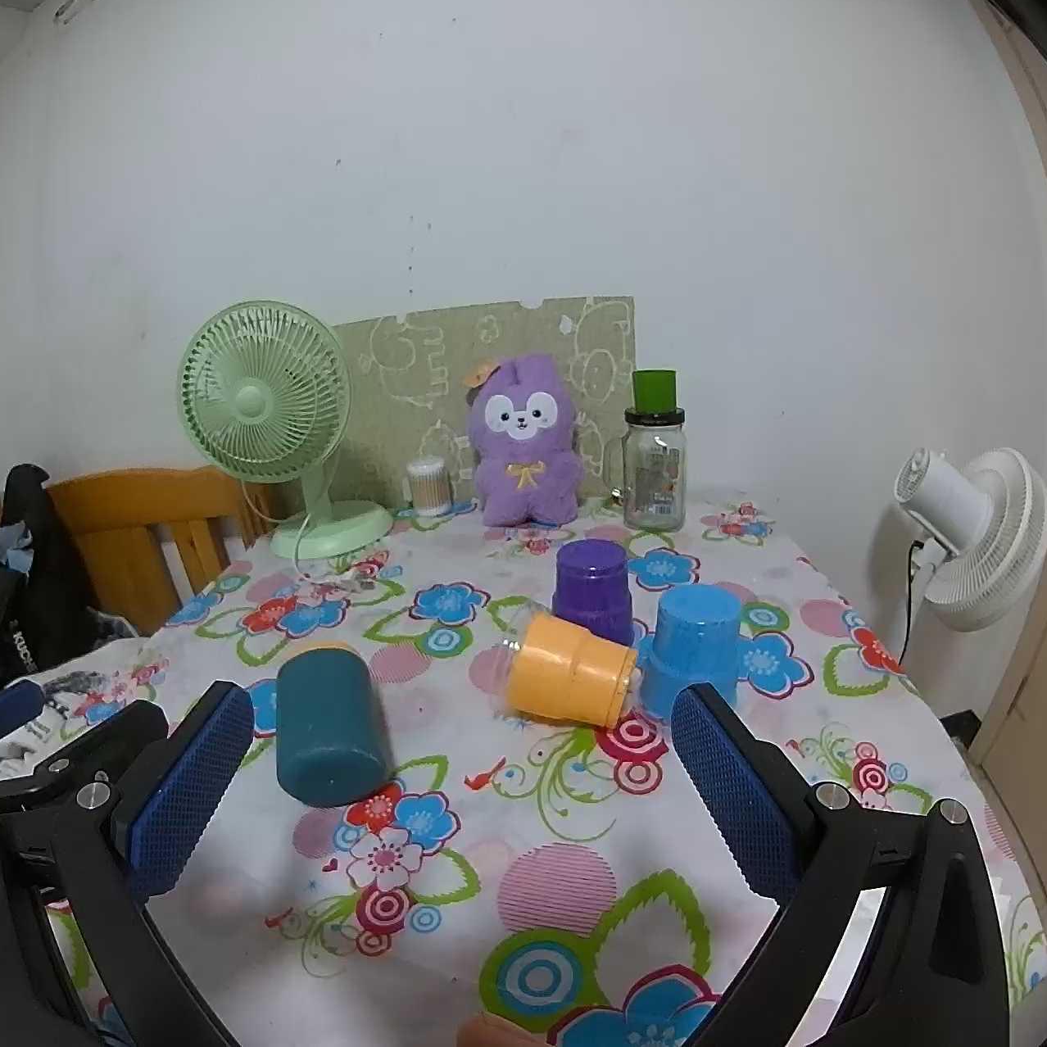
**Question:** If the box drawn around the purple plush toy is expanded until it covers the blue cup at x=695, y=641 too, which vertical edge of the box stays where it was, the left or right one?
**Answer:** Left.

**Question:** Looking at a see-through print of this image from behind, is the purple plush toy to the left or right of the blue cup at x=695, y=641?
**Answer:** Right.

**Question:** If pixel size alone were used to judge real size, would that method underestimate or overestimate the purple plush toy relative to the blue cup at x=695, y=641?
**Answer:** Underestimate.

